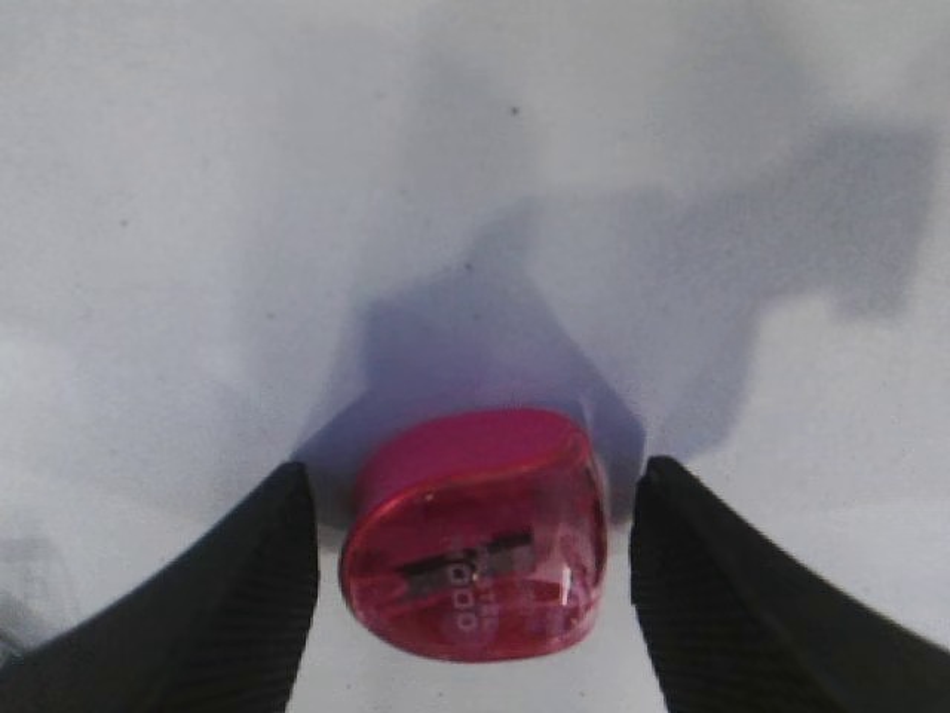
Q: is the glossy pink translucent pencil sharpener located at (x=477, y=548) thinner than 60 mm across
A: yes
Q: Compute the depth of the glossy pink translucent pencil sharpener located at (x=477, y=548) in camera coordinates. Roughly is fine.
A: 108 mm
